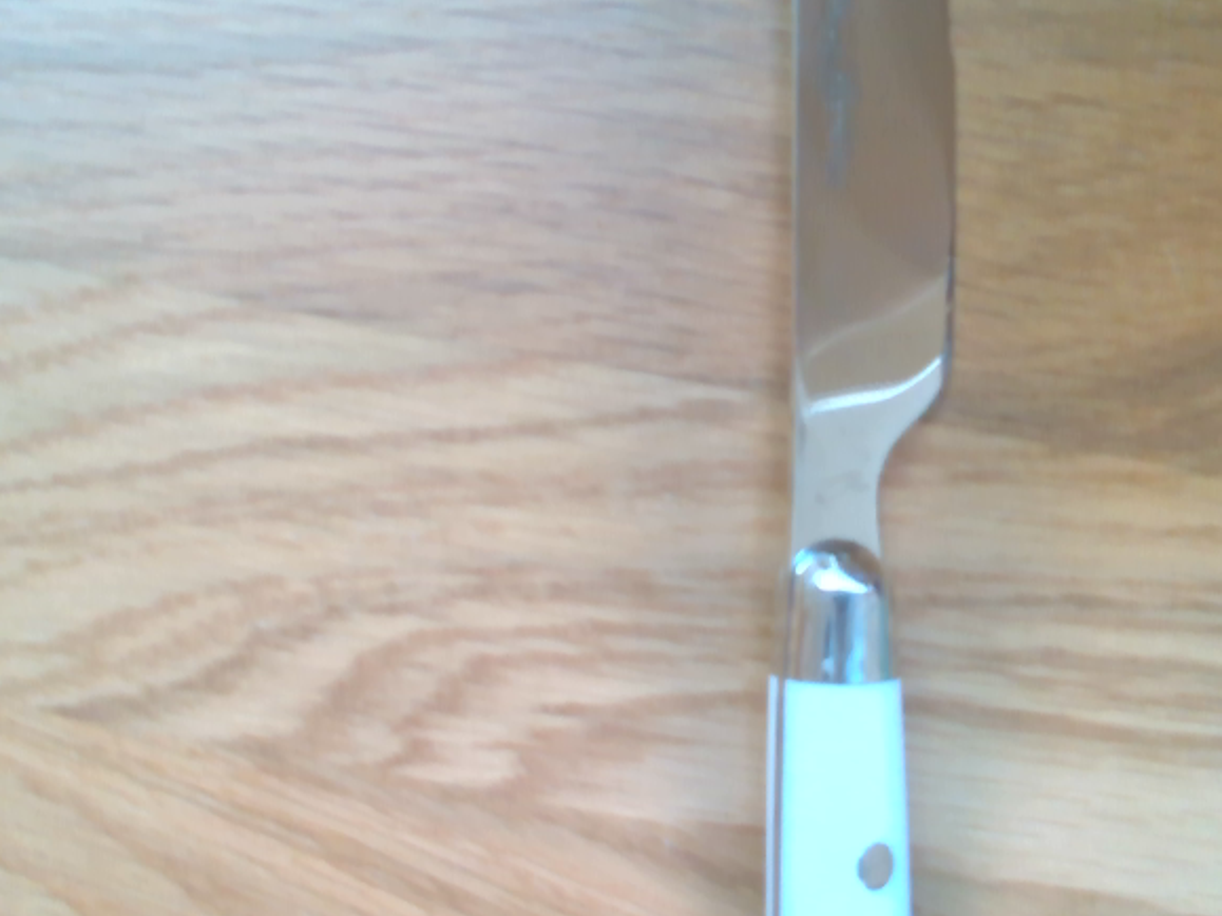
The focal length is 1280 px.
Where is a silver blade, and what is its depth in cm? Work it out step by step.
Pixel: (872, 22)
Edges: (797, 258), (951, 260)
Apparent size = sqrt((951 - 797)^2 + (260 - 258)^2) = 154 px
True size: about 1.6 cm
Depth = focal length * true size / apparent size = 1280 * 1.6 / 154 = 13.3 cm
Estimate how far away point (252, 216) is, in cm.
13.8
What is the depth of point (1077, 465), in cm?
13.6
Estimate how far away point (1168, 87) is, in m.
0.134
